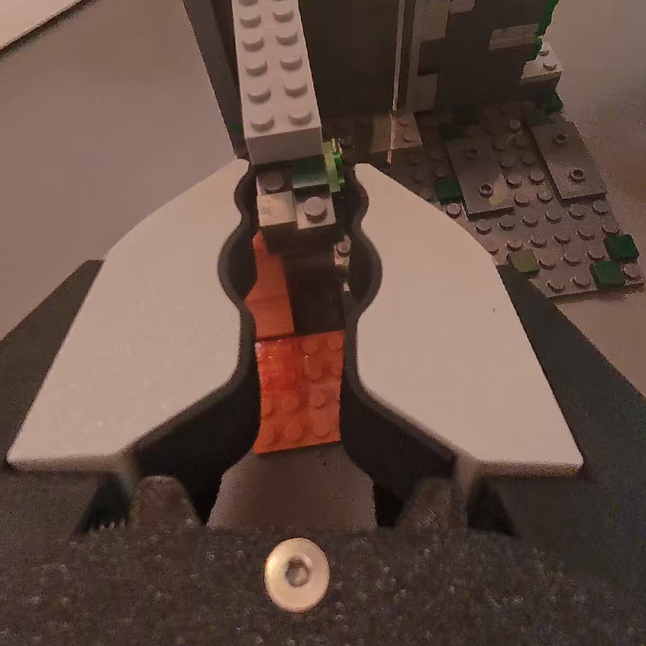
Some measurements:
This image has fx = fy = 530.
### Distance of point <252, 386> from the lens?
3.1 in.

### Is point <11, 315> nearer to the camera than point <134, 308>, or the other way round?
Point <134, 308>.

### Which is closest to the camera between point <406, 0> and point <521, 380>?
Point <521, 380>.

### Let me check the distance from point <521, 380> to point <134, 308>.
2.3 in.

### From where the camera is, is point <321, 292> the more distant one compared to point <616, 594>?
Yes.

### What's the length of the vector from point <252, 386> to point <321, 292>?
3.5 in.

